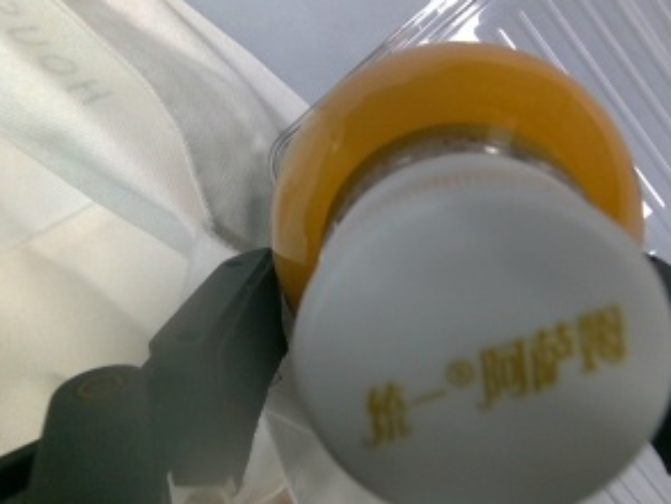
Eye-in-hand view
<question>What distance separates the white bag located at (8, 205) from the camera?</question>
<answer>about 243 mm</answer>
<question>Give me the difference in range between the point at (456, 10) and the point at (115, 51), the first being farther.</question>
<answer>about 55 mm</answer>
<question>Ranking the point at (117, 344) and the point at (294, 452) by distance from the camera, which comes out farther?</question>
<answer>the point at (117, 344)</answer>
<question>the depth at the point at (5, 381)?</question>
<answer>about 239 mm</answer>
